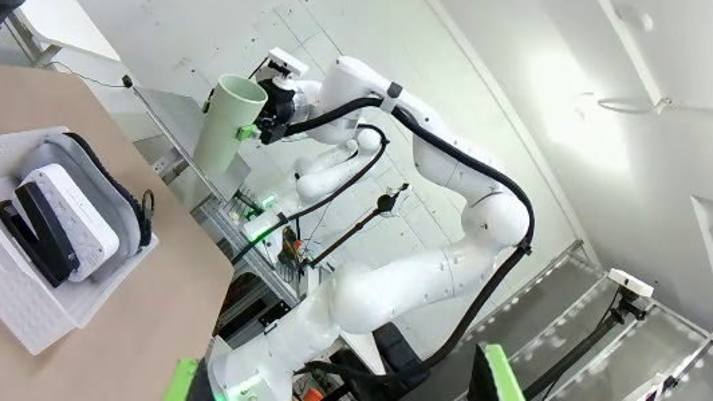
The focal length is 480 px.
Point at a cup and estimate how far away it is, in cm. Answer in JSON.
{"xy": [227, 124], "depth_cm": 74.4}
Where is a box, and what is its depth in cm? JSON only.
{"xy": [78, 212], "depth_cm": 50.4}
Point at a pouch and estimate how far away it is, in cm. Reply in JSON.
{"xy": [123, 201], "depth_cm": 56.2}
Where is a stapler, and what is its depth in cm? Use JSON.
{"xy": [27, 228], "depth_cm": 47.6}
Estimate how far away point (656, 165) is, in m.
2.283
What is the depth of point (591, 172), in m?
2.989
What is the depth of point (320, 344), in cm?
95.2
